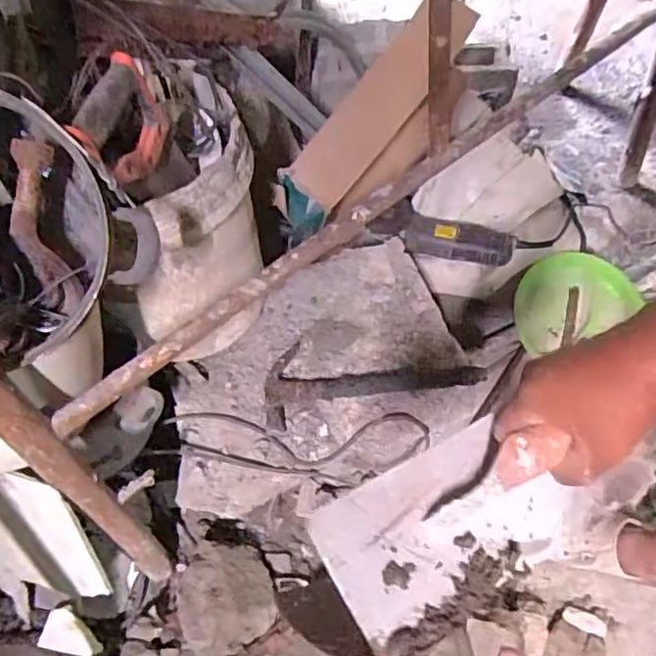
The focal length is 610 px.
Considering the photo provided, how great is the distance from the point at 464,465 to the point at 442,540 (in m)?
0.06

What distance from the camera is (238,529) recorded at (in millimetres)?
957

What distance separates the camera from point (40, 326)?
618 millimetres

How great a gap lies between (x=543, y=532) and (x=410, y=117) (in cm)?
76.7

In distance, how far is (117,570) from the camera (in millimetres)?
874

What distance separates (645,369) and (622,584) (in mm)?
772

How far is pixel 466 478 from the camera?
460mm

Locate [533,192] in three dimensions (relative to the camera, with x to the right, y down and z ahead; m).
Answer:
(0.380, -0.251, 1.137)

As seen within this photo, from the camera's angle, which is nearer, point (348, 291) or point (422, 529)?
point (422, 529)

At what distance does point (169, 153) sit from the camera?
71.3cm

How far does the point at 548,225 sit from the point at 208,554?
0.81 meters

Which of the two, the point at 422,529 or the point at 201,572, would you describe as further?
the point at 201,572

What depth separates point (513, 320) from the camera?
112.6 centimetres

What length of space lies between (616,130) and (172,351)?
1203 mm

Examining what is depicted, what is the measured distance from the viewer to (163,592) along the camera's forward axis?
87.5 cm

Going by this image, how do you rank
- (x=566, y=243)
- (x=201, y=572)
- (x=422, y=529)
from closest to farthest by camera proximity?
1. (x=422, y=529)
2. (x=201, y=572)
3. (x=566, y=243)

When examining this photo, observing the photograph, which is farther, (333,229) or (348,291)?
(348,291)

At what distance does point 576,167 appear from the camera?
1343 millimetres

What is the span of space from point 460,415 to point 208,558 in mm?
431

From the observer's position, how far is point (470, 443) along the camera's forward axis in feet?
1.56

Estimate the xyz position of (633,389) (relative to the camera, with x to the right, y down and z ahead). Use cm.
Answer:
(18.6, 3.7, 37.4)

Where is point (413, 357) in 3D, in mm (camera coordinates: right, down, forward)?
(134, 47, 953)

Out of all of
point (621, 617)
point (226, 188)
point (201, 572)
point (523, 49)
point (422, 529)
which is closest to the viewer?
point (422, 529)
